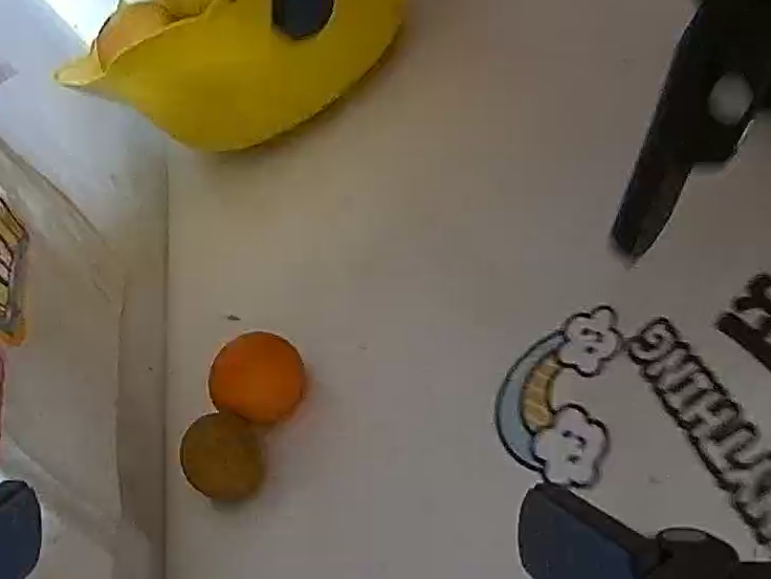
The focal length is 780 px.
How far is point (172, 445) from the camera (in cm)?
29.0
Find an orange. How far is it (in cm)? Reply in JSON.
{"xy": [258, 373], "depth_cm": 25.8}
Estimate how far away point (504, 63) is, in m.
0.33
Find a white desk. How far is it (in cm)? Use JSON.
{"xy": [430, 227], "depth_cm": 28.6}
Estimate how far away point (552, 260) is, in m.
0.23
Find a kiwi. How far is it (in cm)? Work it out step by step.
Location: (222, 457)
Opposite edges: (223, 411), (223, 504)
Size in pixels = 504 − 411 = 93 px
Physical size ≈ 3.0 cm
Depth = focal length × physical size ÷ size in pixels = 780 × 3.0 ÷ 93 = 25.2 cm
